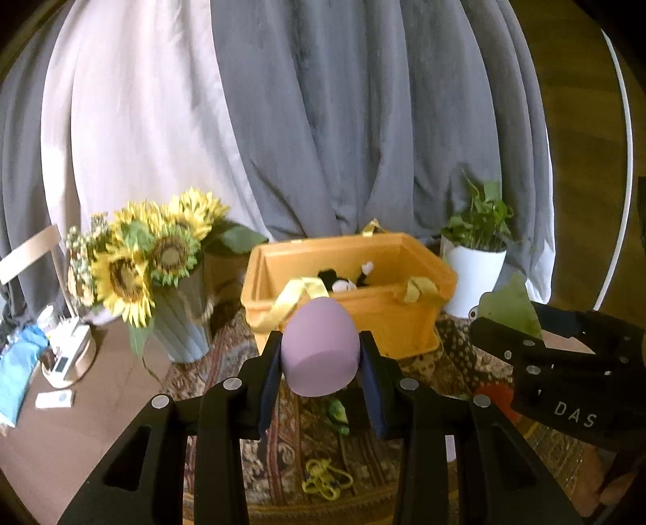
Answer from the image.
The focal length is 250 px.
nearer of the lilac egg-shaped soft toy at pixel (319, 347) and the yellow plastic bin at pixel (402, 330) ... lilac egg-shaped soft toy
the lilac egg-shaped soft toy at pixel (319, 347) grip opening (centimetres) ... 3
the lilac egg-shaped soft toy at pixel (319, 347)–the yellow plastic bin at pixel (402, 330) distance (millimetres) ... 277
